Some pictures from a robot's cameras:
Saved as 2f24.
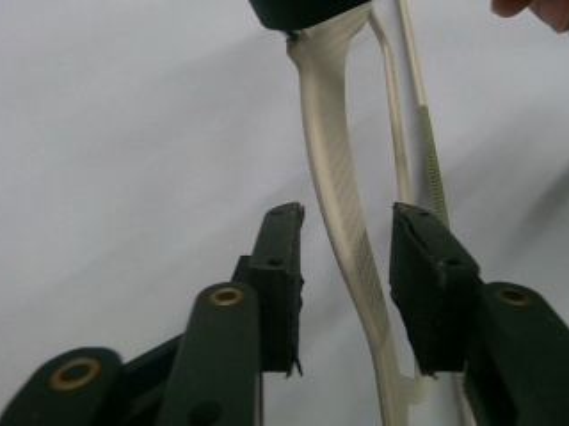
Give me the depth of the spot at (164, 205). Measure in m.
The spot at (164, 205) sits about 0.182 m away.
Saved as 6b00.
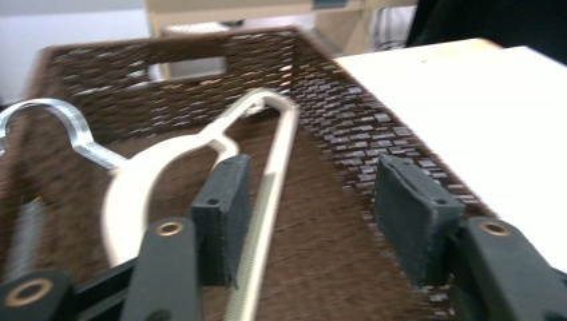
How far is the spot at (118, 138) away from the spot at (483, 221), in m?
My estimate is 0.378 m.
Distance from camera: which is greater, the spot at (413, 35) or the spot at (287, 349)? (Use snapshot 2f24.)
The spot at (413, 35) is further away.
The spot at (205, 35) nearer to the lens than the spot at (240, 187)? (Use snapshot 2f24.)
no
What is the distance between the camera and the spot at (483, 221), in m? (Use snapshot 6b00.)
It's 0.069 m away.
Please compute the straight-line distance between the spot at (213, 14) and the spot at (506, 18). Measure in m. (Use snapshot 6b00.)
~1.268 m
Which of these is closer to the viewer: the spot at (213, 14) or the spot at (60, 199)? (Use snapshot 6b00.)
I'd say the spot at (60, 199).
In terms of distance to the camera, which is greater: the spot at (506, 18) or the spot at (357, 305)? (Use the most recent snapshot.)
I'd go with the spot at (506, 18).
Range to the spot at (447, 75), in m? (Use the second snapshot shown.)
Depth: 0.538 m.
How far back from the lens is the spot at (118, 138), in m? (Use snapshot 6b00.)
That's 0.350 m.
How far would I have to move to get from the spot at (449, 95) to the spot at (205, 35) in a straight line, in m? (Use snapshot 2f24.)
My estimate is 0.155 m.
